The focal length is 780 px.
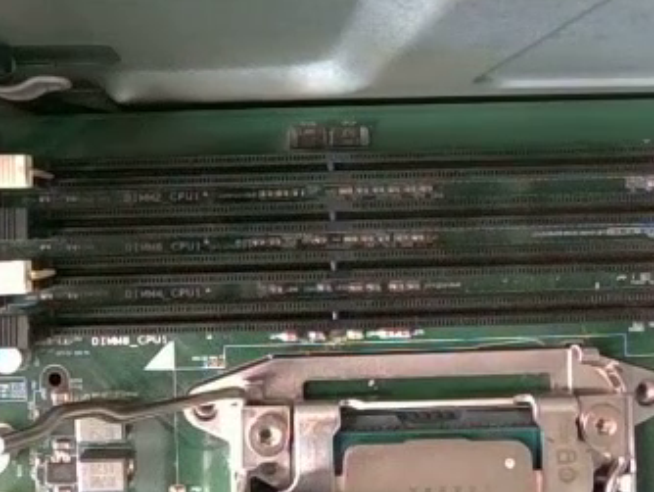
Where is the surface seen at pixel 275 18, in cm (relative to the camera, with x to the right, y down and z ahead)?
(-0.8, -3.5, 11.7)

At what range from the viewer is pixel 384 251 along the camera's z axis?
0.166 meters

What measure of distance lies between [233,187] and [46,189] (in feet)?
0.128

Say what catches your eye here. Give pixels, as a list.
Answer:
- thin wire lever (126,414)

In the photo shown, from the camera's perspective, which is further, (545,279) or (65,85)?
(545,279)

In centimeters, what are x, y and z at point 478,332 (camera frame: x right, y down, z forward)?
(3.2, 1.8, 16.9)

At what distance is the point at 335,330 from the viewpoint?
0.166 meters

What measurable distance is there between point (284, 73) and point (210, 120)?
0.021 metres

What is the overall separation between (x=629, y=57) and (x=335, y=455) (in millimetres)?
94

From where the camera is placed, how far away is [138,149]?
0.529ft

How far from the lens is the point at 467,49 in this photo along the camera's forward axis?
13.2 centimetres

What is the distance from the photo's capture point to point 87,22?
0.378 feet

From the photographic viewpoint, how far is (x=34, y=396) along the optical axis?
160 millimetres

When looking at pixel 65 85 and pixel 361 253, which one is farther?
pixel 361 253

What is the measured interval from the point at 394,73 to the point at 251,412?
73 millimetres

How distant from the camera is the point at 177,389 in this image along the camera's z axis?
164mm

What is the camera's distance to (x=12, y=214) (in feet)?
0.458
